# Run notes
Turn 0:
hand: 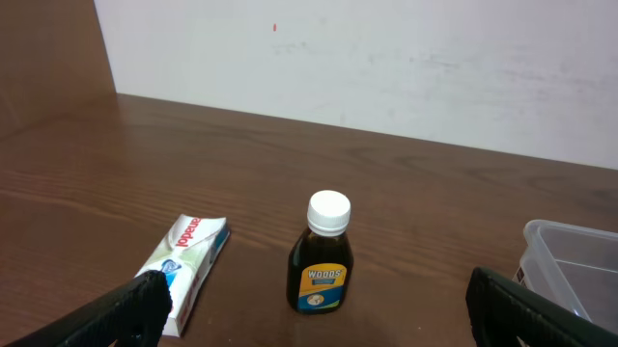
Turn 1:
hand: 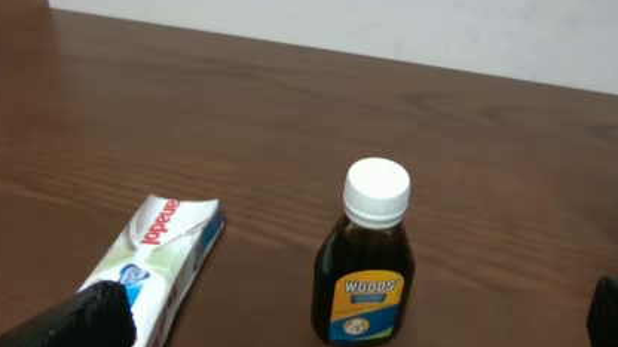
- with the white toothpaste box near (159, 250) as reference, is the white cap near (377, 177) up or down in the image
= up
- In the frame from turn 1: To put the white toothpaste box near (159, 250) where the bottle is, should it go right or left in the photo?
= right
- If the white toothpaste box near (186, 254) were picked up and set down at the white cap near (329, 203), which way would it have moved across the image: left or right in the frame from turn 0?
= right
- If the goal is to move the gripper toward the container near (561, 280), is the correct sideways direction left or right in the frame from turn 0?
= right
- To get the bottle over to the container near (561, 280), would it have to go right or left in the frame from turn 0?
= right
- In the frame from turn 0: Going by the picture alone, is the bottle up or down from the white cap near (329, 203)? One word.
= down
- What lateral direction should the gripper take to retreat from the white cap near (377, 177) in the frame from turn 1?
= left
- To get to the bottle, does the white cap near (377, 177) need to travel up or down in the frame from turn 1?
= down
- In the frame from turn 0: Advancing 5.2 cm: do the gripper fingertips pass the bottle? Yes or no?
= No
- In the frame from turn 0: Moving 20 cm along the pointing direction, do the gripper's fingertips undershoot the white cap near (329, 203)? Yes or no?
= No
